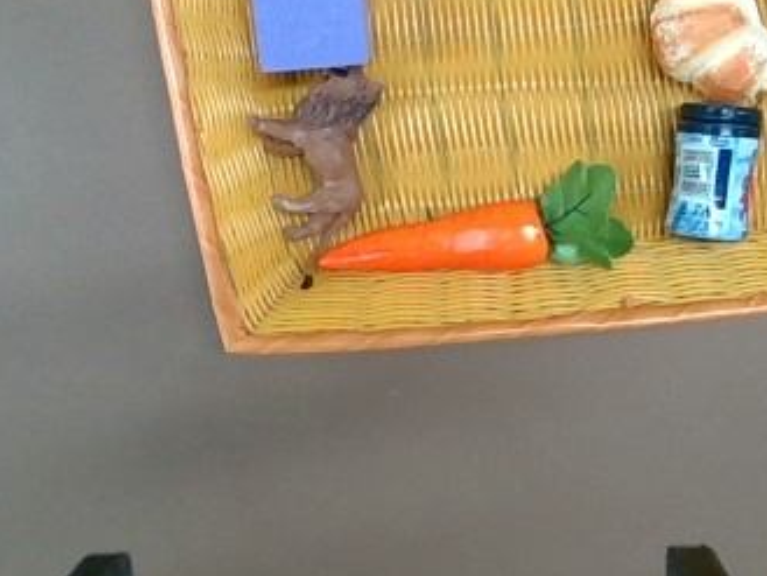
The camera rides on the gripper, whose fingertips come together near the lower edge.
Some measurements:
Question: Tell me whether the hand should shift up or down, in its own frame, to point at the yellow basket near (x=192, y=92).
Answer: up

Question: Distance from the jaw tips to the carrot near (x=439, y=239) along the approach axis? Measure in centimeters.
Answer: 38.6

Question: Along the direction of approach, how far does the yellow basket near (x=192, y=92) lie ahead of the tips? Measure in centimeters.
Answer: 35.4

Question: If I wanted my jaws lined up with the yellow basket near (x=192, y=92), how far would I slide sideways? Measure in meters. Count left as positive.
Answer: 0.138

